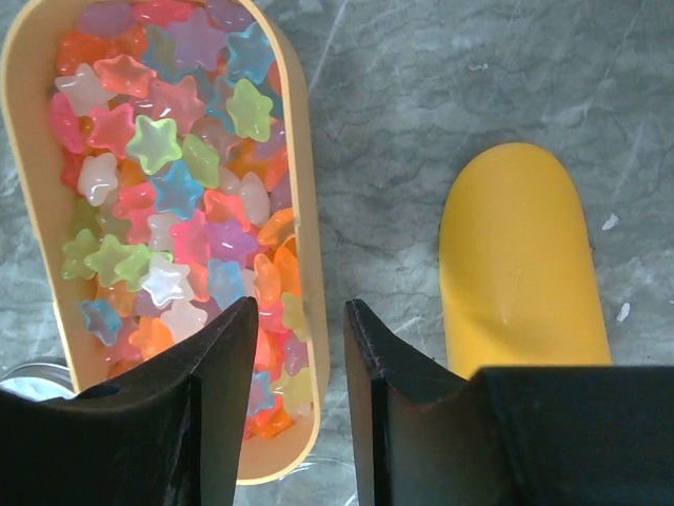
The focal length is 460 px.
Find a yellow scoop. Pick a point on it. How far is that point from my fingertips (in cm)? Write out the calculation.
Where the fingertips would meet: pixel (300, 308), depth ≈ 14.9 cm
Yellow scoop: pixel (521, 306), depth ≈ 16.3 cm
Ahead = object depth − fingertip depth = 16.3 − 14.9 = 1.4 cm
Right of the fingertips ≈ 7.9 cm
Down from the fingertips ≈ 0.1 cm
Total distance = √(ahead² + right² + down²) = √(1.4² + 7.9² + 0.1²) = 8.0 cm
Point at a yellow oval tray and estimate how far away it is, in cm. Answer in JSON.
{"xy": [274, 455], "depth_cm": 18.9}
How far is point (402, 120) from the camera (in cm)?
17.9
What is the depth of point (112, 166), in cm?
17.3
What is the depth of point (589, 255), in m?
0.171
